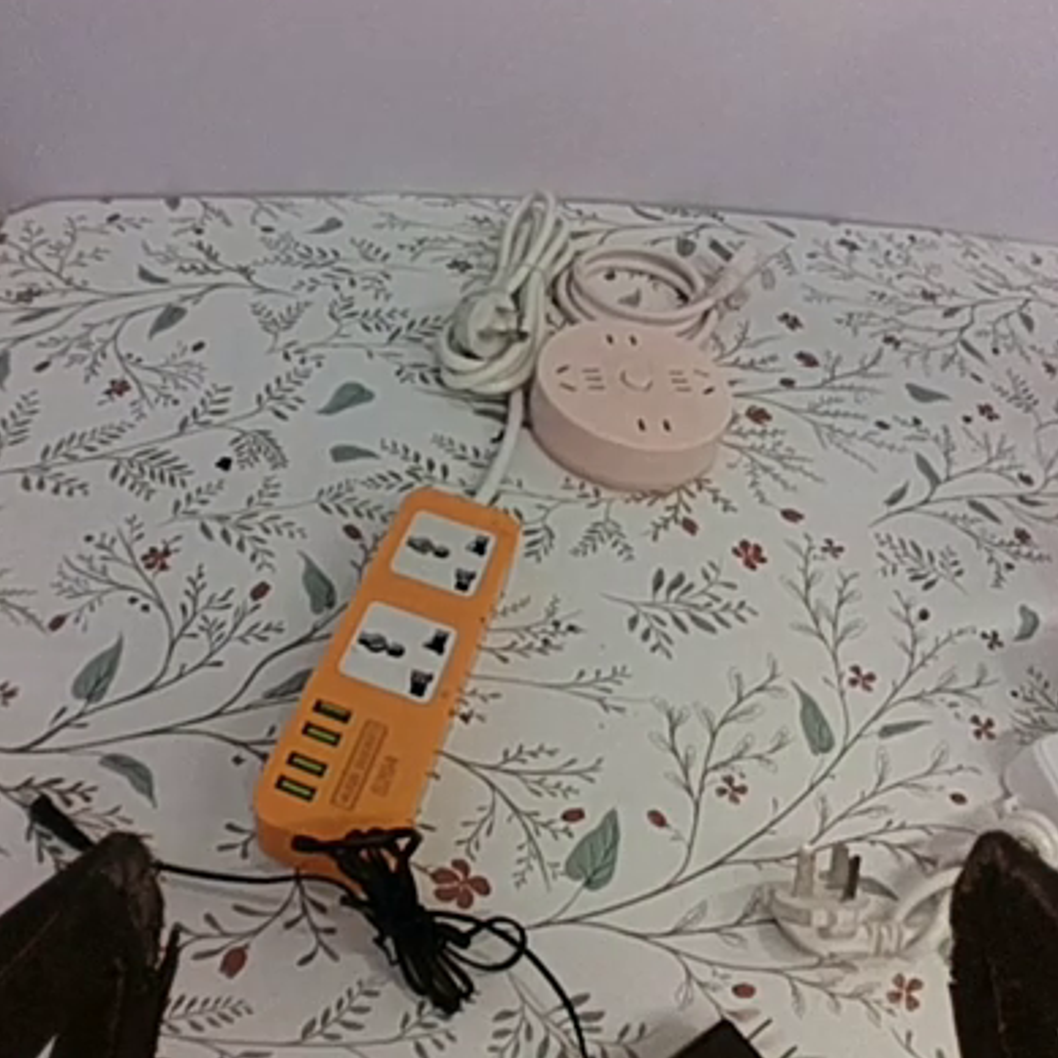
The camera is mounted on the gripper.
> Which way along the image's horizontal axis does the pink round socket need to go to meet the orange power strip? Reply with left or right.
Left
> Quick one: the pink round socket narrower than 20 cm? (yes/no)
Yes
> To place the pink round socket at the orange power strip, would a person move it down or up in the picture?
Down
